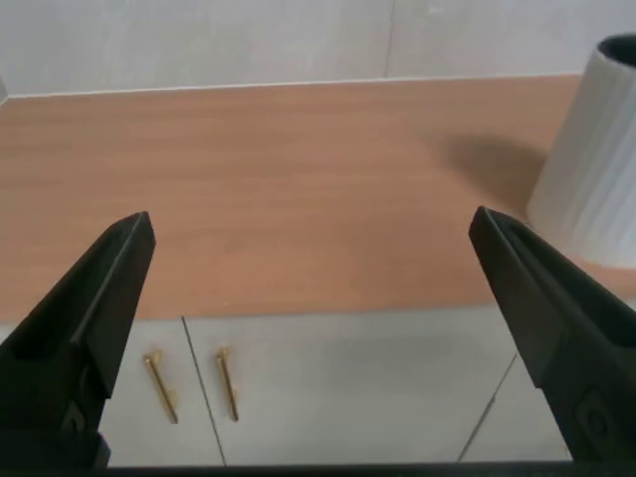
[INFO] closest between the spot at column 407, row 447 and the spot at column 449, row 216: spot at column 449, row 216
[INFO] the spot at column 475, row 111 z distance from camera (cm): 79
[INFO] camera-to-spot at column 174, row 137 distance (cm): 69
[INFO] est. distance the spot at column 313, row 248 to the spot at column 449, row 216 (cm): 18
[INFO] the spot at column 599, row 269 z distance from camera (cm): 48
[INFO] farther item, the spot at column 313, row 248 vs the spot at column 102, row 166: spot at column 102, row 166
